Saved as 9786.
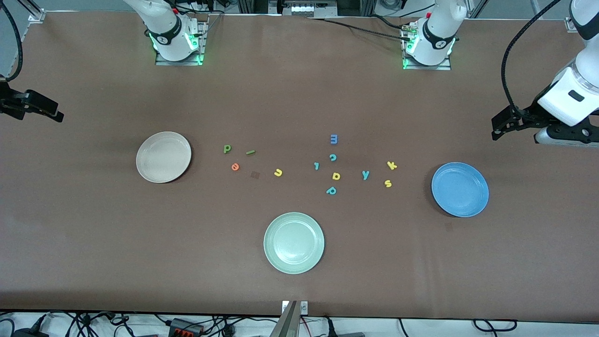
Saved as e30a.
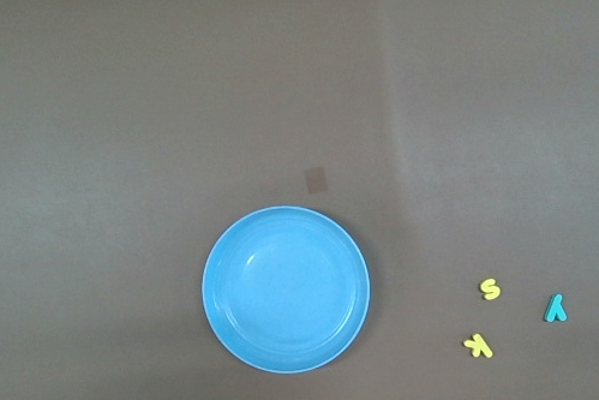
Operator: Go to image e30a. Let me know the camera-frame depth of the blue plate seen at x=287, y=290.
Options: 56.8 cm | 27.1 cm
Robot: 56.8 cm
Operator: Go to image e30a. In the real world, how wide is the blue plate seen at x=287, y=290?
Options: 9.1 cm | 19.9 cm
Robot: 19.9 cm
